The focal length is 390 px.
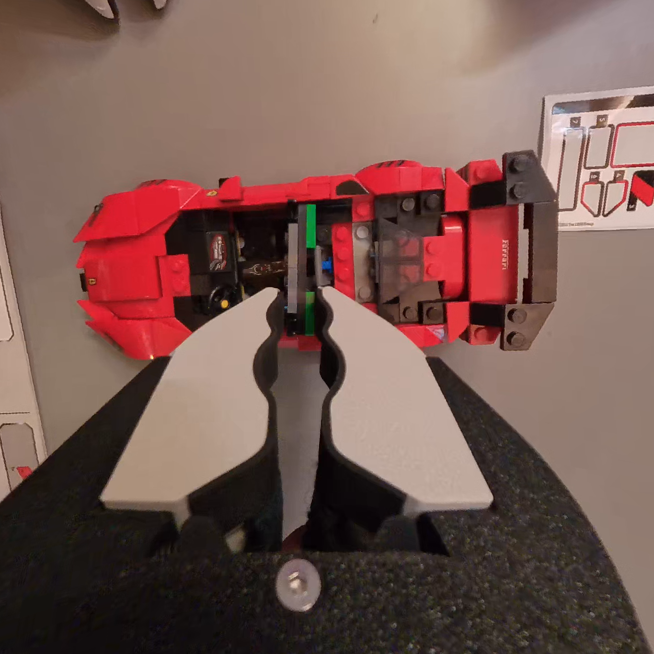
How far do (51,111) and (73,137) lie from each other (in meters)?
0.014

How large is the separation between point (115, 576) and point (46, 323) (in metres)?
0.164

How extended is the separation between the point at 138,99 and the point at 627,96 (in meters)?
0.198

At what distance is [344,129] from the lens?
0.525 feet

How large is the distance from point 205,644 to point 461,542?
3.8 centimetres

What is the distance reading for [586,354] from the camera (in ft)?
0.586

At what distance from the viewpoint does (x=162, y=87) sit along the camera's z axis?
0.510ft

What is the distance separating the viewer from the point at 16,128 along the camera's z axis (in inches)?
6.17

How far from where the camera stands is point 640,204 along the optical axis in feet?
0.546

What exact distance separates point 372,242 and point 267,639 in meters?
0.127

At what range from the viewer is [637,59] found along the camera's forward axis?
0.157 metres

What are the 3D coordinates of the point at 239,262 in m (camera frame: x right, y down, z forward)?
(-0.037, -0.027, 0.155)

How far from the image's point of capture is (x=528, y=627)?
49 mm

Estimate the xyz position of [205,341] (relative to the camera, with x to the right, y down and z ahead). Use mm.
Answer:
(-32, 4, 98)

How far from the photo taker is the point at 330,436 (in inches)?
2.97

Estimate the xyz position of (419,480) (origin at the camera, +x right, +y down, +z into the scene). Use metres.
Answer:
(0.016, 0.027, 0.069)

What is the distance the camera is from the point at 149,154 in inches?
6.31
